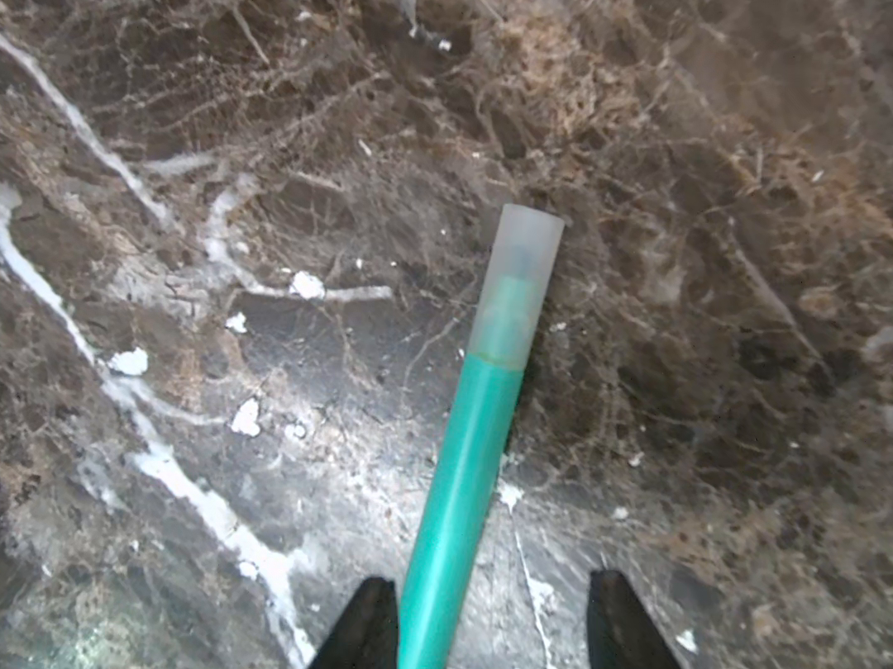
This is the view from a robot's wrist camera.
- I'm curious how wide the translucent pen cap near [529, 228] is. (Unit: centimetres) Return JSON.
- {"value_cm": 1.5}
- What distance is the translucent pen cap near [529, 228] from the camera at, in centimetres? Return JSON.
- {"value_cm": 13.1}
